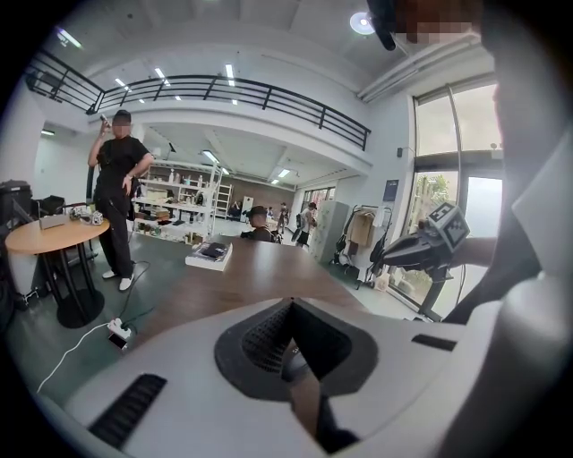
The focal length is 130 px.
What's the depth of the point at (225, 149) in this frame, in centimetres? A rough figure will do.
393
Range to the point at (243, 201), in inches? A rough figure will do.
215
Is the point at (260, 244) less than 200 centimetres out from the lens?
Yep.
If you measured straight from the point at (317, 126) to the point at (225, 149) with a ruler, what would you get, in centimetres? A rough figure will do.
313
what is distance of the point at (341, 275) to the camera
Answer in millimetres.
2763
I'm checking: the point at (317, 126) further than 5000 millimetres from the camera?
Nope.
